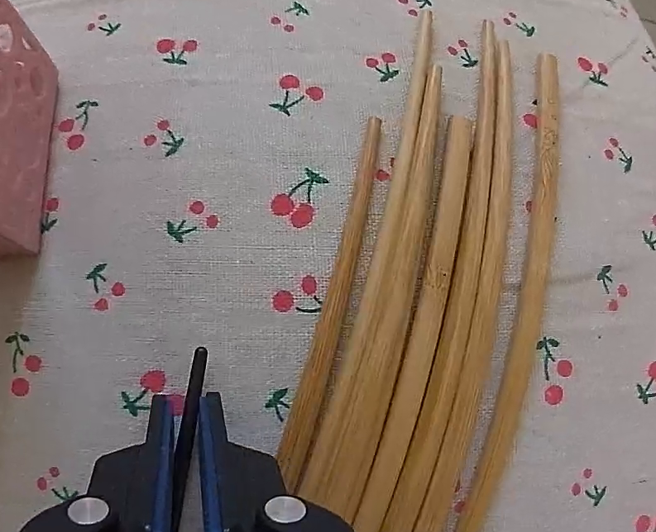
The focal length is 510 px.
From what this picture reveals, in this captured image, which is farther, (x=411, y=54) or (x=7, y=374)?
(x=411, y=54)

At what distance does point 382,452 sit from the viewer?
12.0 cm

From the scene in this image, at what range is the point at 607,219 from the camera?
146 mm

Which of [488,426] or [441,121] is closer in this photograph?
[488,426]

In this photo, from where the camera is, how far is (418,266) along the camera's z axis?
0.133 meters

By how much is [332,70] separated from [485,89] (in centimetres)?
4.9

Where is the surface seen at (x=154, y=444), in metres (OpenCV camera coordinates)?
(-0.034, 0.036, 0.093)

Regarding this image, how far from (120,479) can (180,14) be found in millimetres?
147

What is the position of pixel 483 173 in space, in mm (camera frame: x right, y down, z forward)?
(46, -26, 142)

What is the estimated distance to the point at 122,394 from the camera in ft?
0.399

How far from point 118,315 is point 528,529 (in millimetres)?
129

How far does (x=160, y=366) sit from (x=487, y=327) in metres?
0.087

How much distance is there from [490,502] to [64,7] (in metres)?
0.215

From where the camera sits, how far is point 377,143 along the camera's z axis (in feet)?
0.476

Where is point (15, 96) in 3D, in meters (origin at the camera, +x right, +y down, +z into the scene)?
(-0.084, -0.049, 0.116)

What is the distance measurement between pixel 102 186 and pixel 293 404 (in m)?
0.083

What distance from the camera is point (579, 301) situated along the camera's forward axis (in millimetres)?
138

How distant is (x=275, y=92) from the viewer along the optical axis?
0.488 feet

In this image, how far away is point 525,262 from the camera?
13.7cm

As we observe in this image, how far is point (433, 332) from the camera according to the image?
0.422 ft
